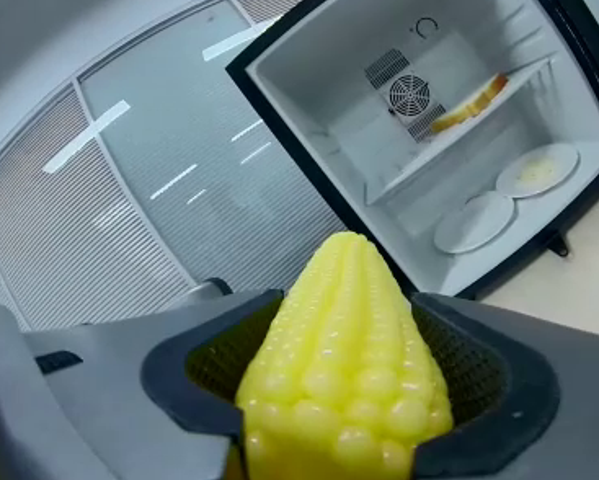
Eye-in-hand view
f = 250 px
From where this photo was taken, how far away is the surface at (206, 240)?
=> 4.1ft
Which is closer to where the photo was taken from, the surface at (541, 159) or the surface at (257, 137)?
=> the surface at (541, 159)
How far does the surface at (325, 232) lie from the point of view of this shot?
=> 4.3ft
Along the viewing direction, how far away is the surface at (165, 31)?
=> 3.6ft
